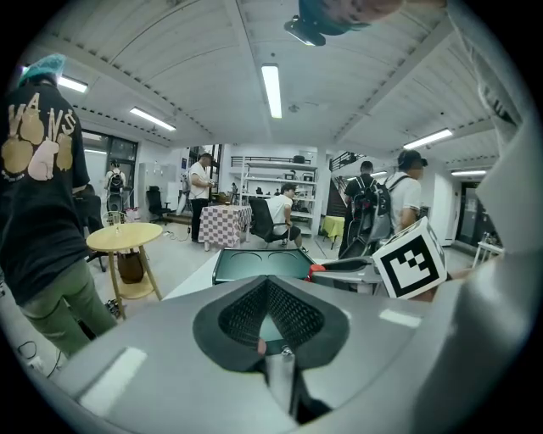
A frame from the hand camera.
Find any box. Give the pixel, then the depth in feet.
(x=259, y=264), 1 foot

